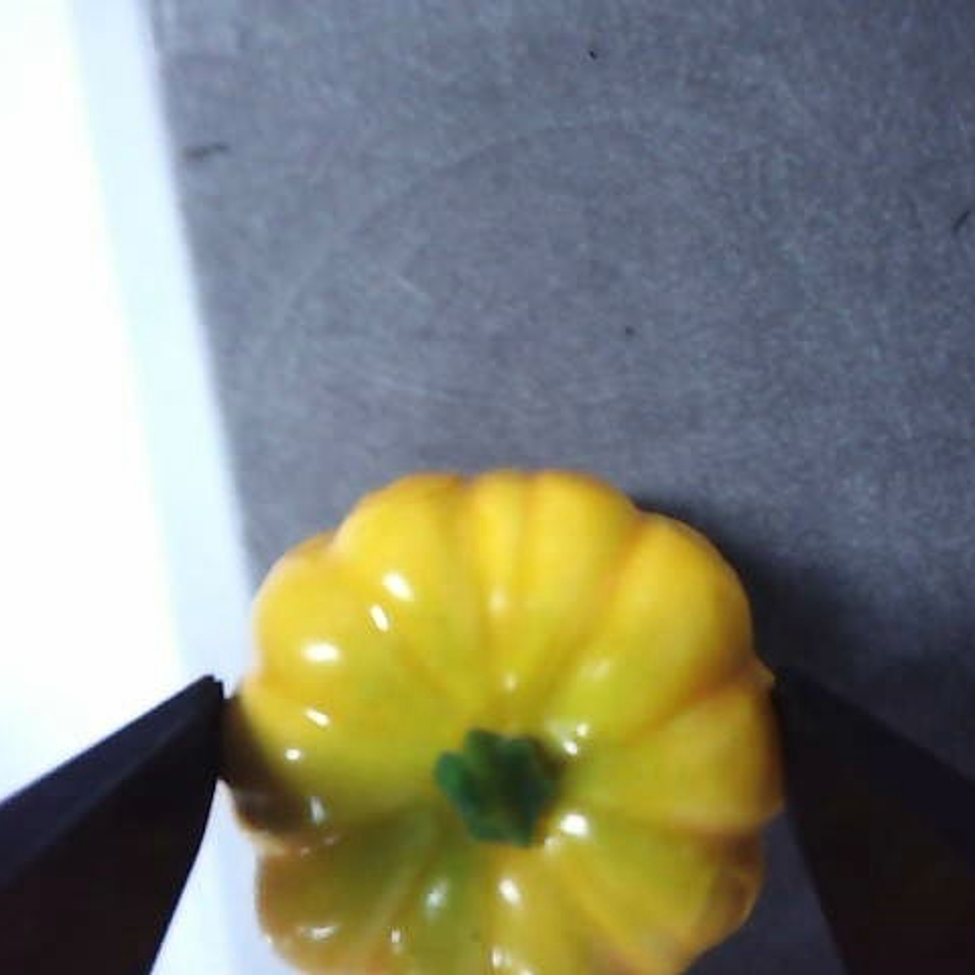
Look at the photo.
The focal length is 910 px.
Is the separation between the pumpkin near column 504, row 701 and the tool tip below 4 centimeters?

Yes

